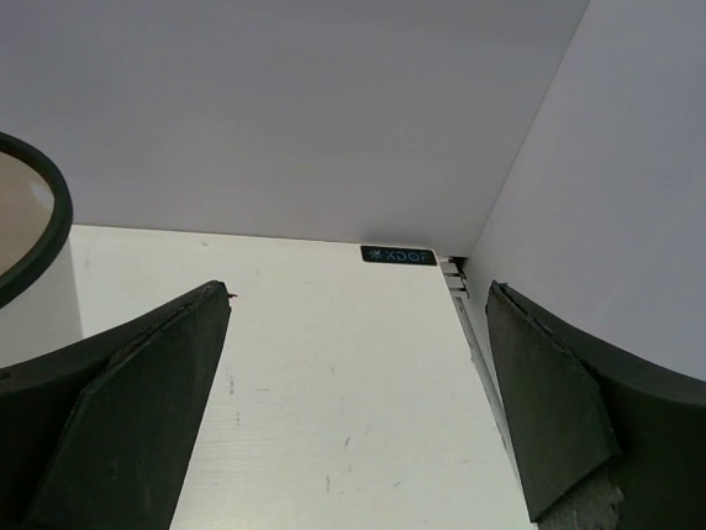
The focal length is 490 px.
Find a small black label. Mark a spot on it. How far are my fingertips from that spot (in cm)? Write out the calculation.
Where the fingertips would meet: at (356, 294), depth ≈ 14.9 cm
Small black label: at (383, 255), depth ≈ 68.8 cm
Ahead = object depth - fingertip depth = 68.8 - 14.9 = 53.9 cm
Right of the fingertips ≈ 1.5 cm
Down from the fingertips ≈ 0.4 cm
Distance = √(ahead² + right² + down²) = √(53.9² + 1.5² + 0.4²) = 53.9 cm
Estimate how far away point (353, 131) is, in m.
0.575
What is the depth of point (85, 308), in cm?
51.1
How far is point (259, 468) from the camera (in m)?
0.429
